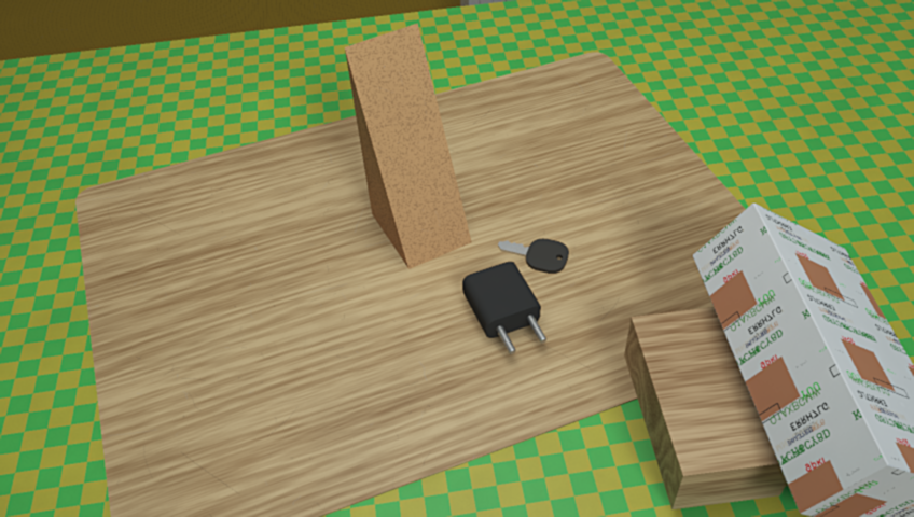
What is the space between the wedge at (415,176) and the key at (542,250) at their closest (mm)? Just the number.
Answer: 17
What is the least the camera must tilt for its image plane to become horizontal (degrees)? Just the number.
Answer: 42
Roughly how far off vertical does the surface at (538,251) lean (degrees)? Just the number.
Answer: 90
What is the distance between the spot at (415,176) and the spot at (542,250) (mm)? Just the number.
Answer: 92
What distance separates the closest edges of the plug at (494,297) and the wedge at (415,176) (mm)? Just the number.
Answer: 36
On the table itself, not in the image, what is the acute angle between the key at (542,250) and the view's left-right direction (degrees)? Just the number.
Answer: 20
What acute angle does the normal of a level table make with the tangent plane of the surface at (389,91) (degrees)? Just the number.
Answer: 23
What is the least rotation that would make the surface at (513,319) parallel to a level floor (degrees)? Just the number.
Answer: 89
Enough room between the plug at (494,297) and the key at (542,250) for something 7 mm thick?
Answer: yes
